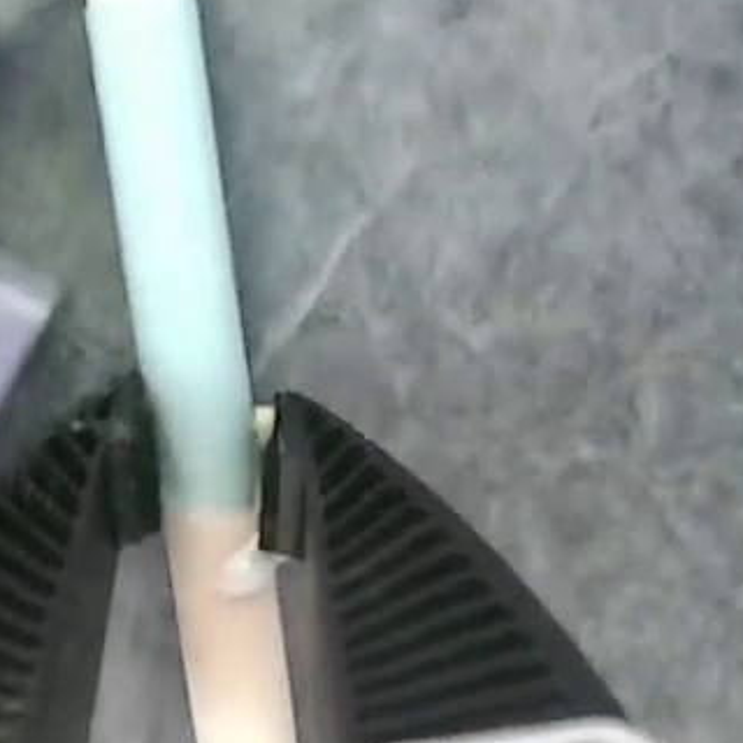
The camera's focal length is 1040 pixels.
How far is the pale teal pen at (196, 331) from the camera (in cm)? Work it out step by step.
True size ≈ 1.2 cm
Edges: (135, 340), (241, 325)
Apparent size = √((241 - 135)² + (340 - 325)²) = 107 px
Distance = focal length · true size / apparent size = 1040 · 1.2 / 107 = 11.7 cm
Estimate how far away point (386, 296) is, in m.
0.126
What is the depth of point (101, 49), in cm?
10.8
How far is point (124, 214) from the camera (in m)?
0.111
